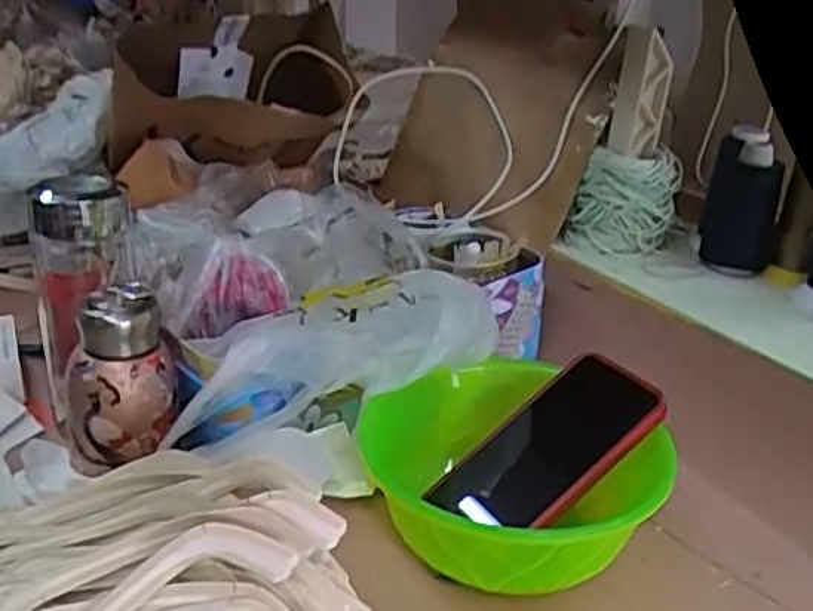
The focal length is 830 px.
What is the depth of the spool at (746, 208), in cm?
73.7
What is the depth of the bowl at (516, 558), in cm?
52.8
